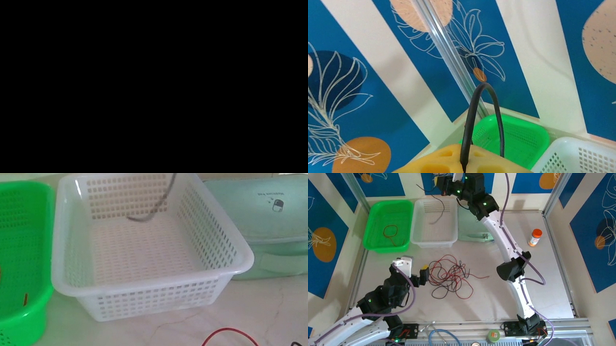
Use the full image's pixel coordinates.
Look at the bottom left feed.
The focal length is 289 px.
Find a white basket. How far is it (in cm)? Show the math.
Position in the image: (143, 302)
Edge pixels: (53, 253), (234, 224)
Size in the image = sqrt((234 - 53)^2 + (253 - 224)^2) = 183 px
Actual size ≈ 26.7 cm
Depth = focal length * actual size / size in the image = 289 * 26.7 / 183 = 42.2 cm
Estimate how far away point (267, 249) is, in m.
0.453
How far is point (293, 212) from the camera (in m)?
0.502
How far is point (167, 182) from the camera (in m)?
0.609
